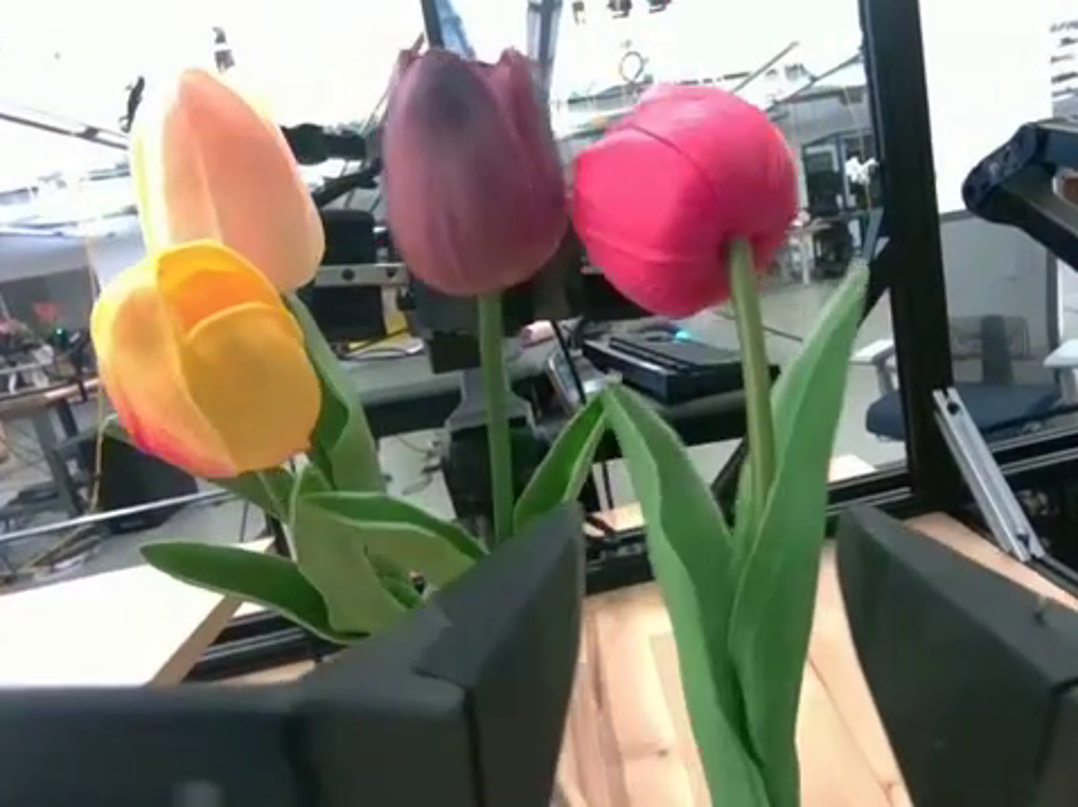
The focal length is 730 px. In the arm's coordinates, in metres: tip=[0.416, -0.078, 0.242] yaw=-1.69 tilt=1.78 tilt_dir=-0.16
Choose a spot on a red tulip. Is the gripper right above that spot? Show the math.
Red tulip: pixel (682, 194)
Where the gripper would land: (748, 755)
Gap right in the picture ≈ 0.004 m
Gap up in the picture ≈ 0.022 m
Picture right, in the arm's axes = (cos(yaw), sin(yaw)) = (cos(-1.69), sin(-1.69)) = (-0.119, -0.993)
Picture up, in the arm's axes = (-sin(yaw), cos(yaw)) = (0.993, -0.119)
Move = gap right × picture right + gap up × picture up = 0.004 × (-0.119, -0.993) + 0.022 × (0.993, -0.119) = (0.021, -0.007) m
Target = tip + move = (0.416, -0.078) + (0.021, -0.007) = (0.437, -0.085) m
Distance to move = √(0.021² + (-0.007)²) = 0.022 m
Lined up (within 0.02 m)? 0.022 ≥ 0.02, so no
